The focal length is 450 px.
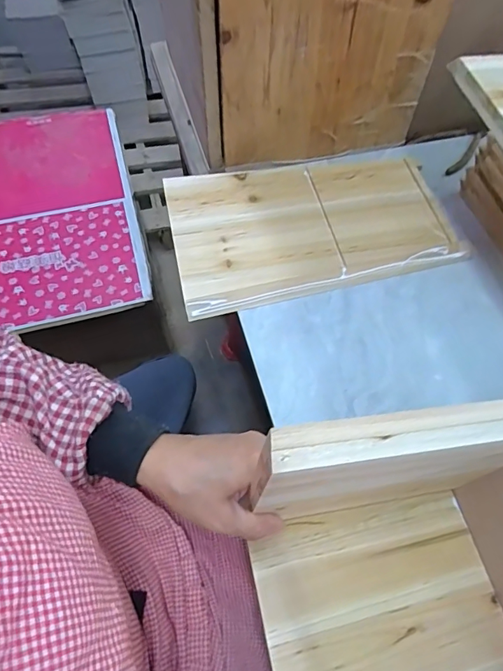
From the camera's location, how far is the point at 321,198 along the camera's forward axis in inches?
24.06

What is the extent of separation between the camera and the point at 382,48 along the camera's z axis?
1.850 ft

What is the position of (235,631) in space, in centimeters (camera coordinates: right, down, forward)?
(-1.7, 32.7, 48.7)

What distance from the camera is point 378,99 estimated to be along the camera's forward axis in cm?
62.3

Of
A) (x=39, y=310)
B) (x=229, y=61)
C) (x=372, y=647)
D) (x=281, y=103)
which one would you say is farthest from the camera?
(x=39, y=310)

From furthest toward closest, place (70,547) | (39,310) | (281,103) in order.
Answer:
(39,310) → (281,103) → (70,547)

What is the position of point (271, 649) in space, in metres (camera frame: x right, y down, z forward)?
(0.016, 0.253, 0.354)

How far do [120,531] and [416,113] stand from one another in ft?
2.262

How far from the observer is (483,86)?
1.428ft

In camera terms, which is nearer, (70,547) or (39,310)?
(70,547)

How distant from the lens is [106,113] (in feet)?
3.789

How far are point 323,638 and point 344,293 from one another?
14.16 inches

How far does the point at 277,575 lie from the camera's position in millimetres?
380

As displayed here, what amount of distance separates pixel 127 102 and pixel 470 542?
165.9 cm

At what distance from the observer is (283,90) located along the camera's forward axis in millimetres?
582

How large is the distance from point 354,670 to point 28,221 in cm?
98.5

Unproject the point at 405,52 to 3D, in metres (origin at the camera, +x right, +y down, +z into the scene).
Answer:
(0.198, -0.362, 0.580)

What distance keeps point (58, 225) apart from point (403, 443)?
94.1 centimetres

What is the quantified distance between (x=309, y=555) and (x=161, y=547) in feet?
0.532

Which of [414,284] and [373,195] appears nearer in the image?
[414,284]

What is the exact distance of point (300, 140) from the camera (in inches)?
26.07

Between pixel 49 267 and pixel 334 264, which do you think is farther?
pixel 49 267

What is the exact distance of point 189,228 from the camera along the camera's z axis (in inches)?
22.80
